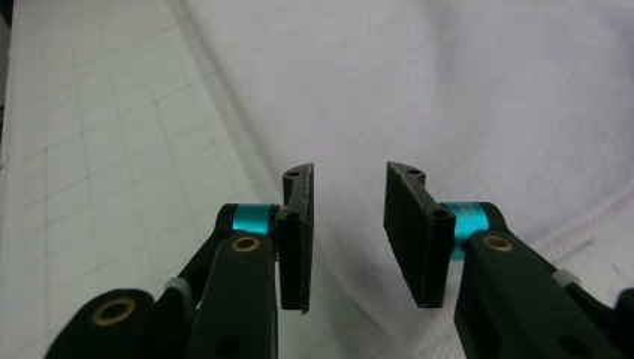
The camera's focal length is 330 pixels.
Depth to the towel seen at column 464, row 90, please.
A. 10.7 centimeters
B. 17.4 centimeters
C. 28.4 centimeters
B. 17.4 centimeters

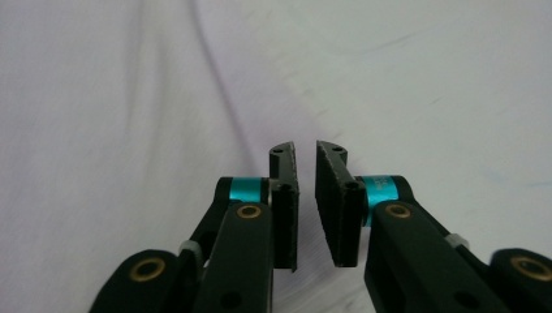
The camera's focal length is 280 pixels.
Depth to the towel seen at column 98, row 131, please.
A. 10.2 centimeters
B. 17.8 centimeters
B. 17.8 centimeters

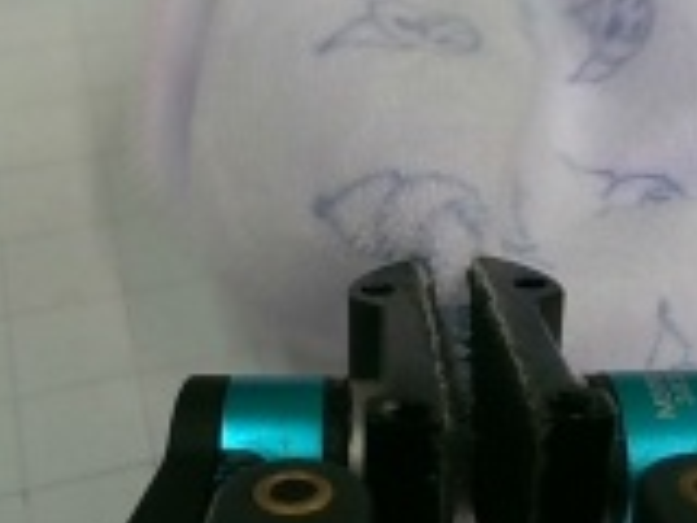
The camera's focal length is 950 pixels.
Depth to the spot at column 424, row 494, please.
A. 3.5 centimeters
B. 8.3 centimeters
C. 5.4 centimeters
B. 8.3 centimeters

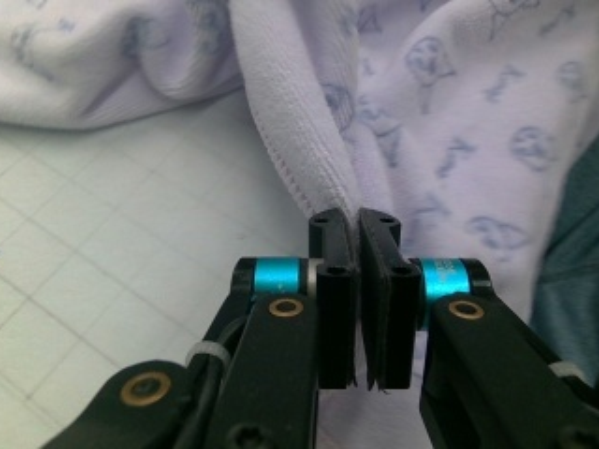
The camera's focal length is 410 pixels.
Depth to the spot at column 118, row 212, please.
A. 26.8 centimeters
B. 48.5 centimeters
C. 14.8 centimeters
C. 14.8 centimeters

